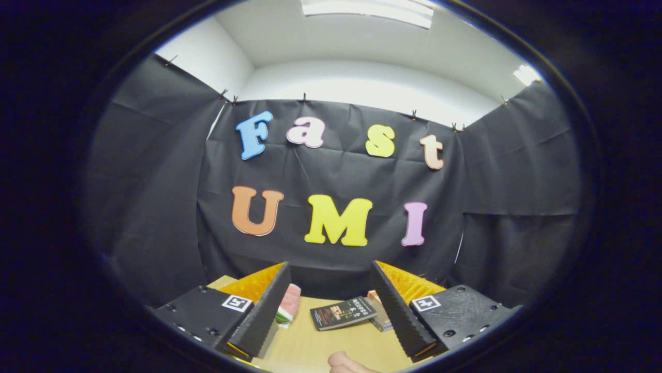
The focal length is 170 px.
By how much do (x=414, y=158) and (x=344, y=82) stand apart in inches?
39.66

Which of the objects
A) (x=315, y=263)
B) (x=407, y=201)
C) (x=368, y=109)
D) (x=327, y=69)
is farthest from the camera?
(x=327, y=69)

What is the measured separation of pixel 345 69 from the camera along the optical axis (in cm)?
126.9

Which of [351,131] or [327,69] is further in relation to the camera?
[327,69]

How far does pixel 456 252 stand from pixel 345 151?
43.94 inches

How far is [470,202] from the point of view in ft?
2.76

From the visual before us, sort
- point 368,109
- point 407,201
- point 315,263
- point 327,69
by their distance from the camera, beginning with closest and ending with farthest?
point 315,263 → point 407,201 → point 368,109 → point 327,69

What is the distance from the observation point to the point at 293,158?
0.95 m

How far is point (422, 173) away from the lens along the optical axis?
958mm

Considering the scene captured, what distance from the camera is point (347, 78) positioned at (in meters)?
1.23

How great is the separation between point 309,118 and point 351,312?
1.27m

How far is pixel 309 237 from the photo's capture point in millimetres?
861

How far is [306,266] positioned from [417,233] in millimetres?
674

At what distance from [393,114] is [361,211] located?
835mm

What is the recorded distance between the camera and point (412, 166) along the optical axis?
3.156 feet

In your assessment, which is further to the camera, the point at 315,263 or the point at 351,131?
the point at 351,131

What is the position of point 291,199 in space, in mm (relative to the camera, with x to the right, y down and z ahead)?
(-248, 61, 909)

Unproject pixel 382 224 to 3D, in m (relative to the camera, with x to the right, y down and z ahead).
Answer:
(0.261, 0.220, 0.893)

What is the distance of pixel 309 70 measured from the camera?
4.196 ft

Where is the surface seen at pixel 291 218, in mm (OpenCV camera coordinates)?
(-243, 183, 880)

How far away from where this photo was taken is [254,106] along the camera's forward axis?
3.359 feet

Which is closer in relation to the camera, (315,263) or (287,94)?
(315,263)

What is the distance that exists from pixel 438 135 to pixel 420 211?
69.5 cm
